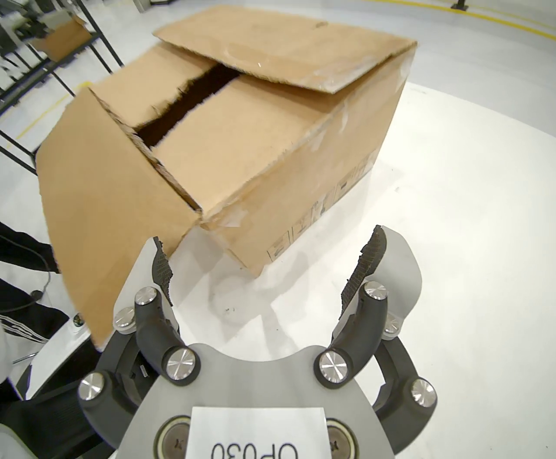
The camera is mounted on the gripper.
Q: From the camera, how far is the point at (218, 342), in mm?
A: 765 millimetres
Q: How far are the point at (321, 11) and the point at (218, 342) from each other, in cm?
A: 288 centimetres
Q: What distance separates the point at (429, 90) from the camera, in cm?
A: 120 centimetres
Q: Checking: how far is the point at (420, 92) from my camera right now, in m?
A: 1.20 metres
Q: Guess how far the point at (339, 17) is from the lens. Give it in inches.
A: 70 inches
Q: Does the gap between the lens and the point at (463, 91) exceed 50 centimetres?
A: yes
